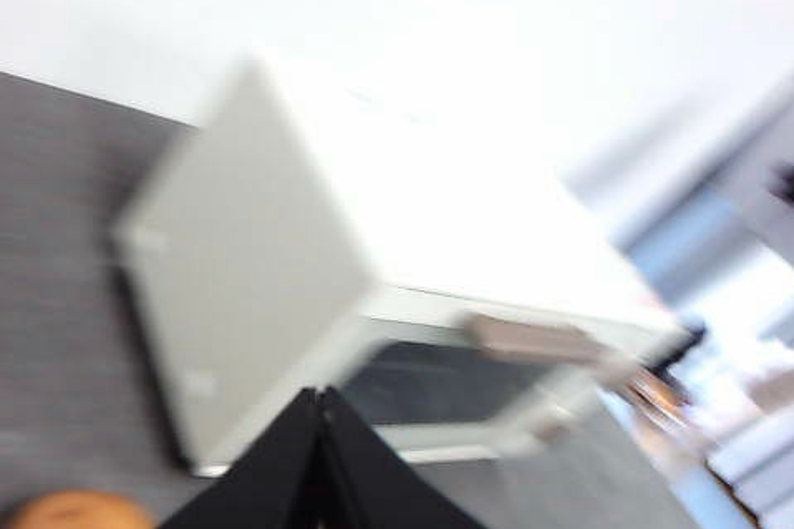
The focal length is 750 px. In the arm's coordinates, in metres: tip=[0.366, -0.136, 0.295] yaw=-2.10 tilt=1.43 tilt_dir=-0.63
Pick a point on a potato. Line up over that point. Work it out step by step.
Potato: at (73, 526)
Spot straight below the gripper: below the picture
Gap right in the picture ≈ 0.013 m
Gap up in the picture ≈ 0.143 m
Picture right, in the arm's axes = (cos(yaw), sin(yaw)) = (cos(-2.10), sin(-2.10)) = (-0.505, -0.863)
Picture up, in the arm's axes = (-sin(yaw), cos(yaw)) = (0.863, -0.505)
Move = gap right × picture right + gap up × picture up = 0.013 × (-0.505, -0.863) + 0.143 × (0.863, -0.505) = (0.117, -0.083) m
New position = tip + move = (0.366, -0.136) + (0.117, -0.083) = (0.483, -0.219) m
Length of the move = √(0.117² + (-0.083)²) = 0.143 m
Already lined up (within 0.02 m)? 0.143 ≥ 0.02, so no
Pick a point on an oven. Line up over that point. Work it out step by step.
Oven: at (271, 259)
Spot straight below the gripper: below the picture
Gap right in the picture ≈ 0.044 m
Gap up in the picture ≈ 0.255 m
Picture right, in the arm's axes = (cos(yaw), sin(yaw)) = (cos(-2.10), sin(-2.10)) = (-0.505, -0.863)
Picture up, in the arm's axes = (-sin(yaw), cos(yaw)) = (0.863, -0.505)
Move = gap right × picture right + gap up × picture up = 0.044 × (-0.505, -0.863) + 0.255 × (0.863, -0.505) = (0.198, -0.167) m
New position = tip + move = (0.366, -0.136) + (0.198, -0.167) = (0.564, -0.303) m
Length of the move = √(0.198² + (-0.167)²) = 0.259 m
Already lined up (within 0.02 m)? 0.259 ≥ 0.02, so no
